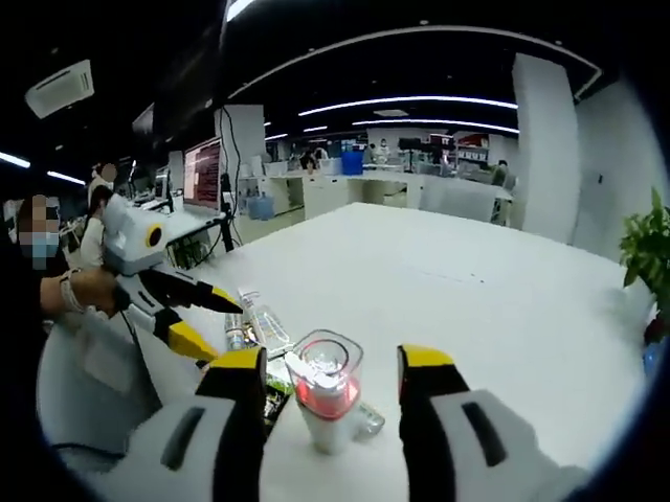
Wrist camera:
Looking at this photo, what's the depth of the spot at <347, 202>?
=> about 2.80 m
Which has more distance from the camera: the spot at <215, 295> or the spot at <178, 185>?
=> the spot at <178, 185>
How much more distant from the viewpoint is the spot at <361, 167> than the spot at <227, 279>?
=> about 2.38 m
